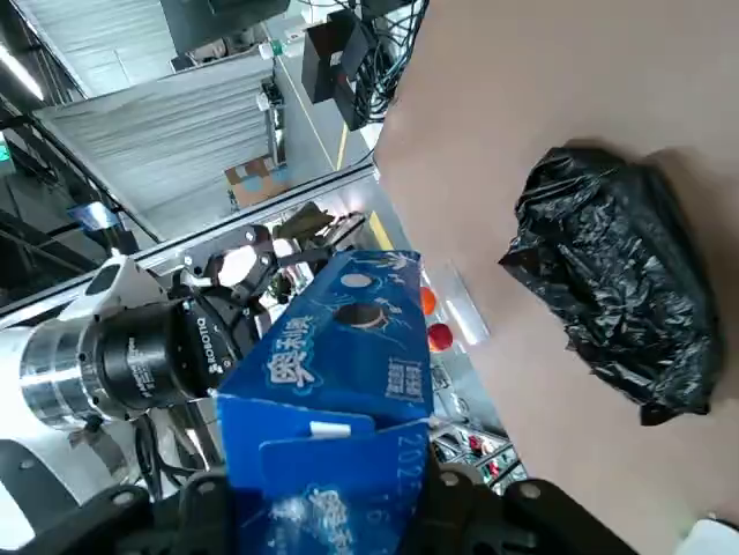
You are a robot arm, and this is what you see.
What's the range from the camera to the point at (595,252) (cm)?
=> ~65.4 cm
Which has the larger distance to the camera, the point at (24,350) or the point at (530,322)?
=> the point at (530,322)
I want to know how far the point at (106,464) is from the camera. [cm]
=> ~30.8 cm
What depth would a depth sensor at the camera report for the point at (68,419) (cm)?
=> ~28.3 cm
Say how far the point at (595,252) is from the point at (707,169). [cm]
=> ~20.9 cm
